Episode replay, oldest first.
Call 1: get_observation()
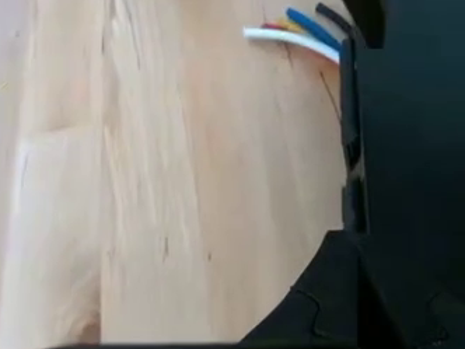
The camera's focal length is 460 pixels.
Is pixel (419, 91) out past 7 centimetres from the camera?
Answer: yes
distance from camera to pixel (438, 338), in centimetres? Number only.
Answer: 5.5
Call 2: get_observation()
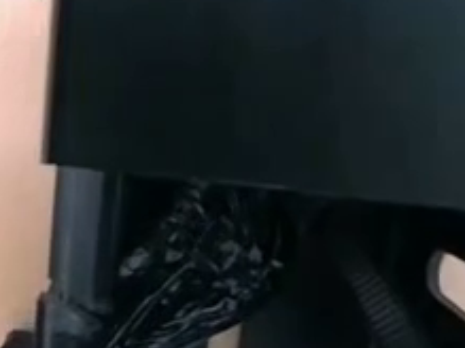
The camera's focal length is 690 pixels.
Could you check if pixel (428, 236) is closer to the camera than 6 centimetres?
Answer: no
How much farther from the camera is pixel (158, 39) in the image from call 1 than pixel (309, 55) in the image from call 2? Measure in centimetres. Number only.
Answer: 19.1
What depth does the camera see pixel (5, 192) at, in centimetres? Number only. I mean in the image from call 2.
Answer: 10.0
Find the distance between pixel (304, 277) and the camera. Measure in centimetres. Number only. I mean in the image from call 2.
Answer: 10.5
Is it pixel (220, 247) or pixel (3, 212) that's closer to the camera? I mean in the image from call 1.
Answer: pixel (220, 247)
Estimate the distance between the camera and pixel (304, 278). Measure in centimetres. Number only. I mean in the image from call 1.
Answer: 7.9
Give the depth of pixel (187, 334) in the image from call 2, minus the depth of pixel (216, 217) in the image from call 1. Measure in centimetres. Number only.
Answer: -10.0
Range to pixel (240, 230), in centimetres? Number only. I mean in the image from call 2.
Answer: 9.8
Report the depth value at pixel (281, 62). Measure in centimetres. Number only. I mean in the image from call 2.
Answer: 6.4
